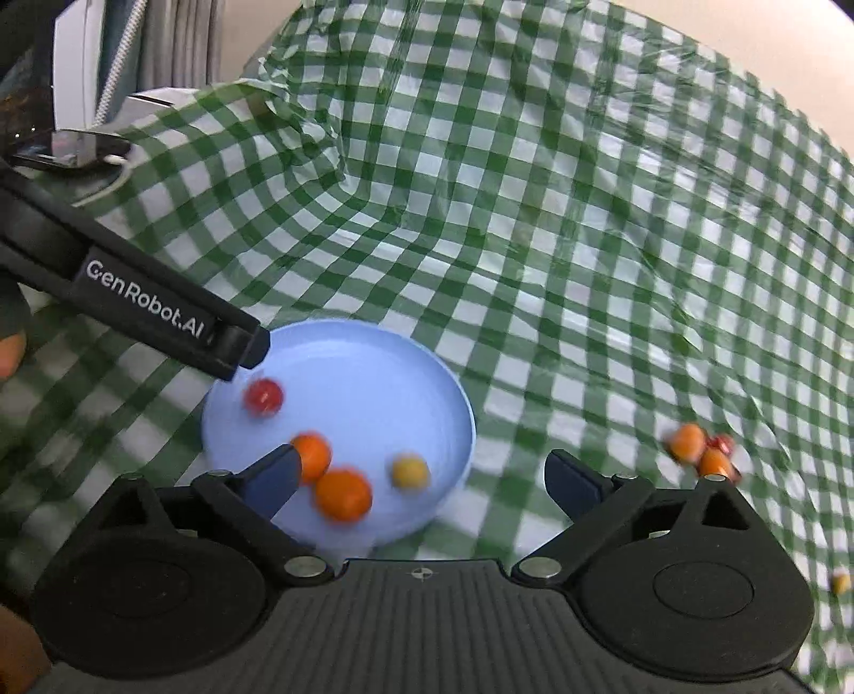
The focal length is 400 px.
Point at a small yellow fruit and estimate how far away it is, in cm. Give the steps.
Pixel: (410, 473)
Edges: (390, 472), (429, 472)
Apparent span = 429 - 390 = 39 px
Actual span: about 2.7 cm
Depth = focal length * actual span / apparent span = 400 * 2.7 / 39 = 27.7 cm
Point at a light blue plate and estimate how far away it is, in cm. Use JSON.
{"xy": [360, 384], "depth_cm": 32.9}
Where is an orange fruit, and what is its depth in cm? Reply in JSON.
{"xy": [342, 493], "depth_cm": 23.5}
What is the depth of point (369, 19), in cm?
44.6
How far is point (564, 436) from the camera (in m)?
0.34
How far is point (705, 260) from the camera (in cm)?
46.4
